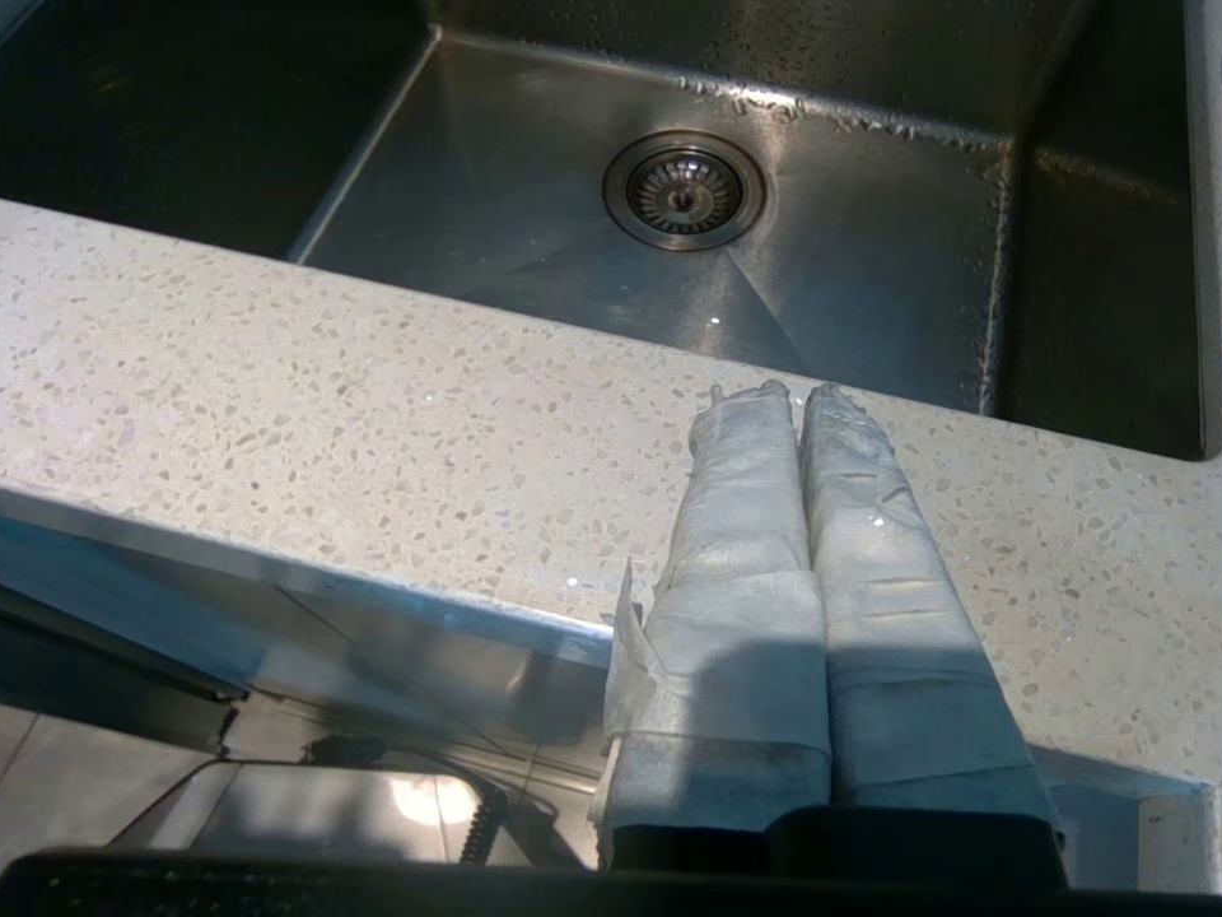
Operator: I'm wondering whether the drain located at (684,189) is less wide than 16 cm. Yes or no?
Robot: yes
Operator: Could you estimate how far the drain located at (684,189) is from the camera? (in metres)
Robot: 0.599 m
